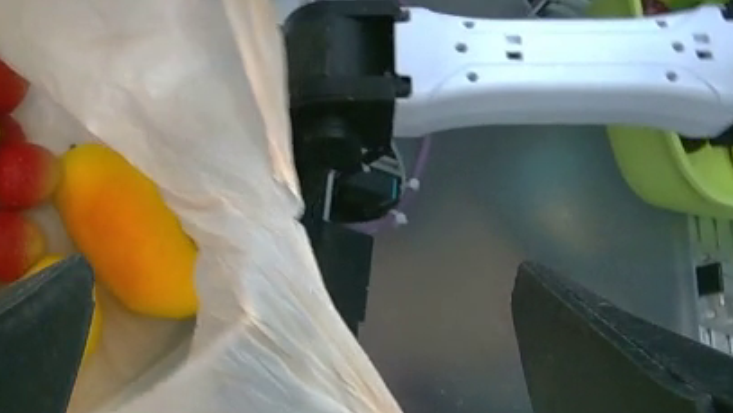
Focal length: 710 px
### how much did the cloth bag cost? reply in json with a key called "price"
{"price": "can't tell from the photo"}

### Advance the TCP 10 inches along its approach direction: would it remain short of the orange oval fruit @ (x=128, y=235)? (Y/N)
N

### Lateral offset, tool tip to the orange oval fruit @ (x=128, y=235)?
4.1 inches left

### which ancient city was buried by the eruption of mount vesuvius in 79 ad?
pompeii was buried by that eruption, along with nearby herculaneum.

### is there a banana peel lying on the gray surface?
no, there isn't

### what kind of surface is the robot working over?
it's working over a smooth gray tabletop.

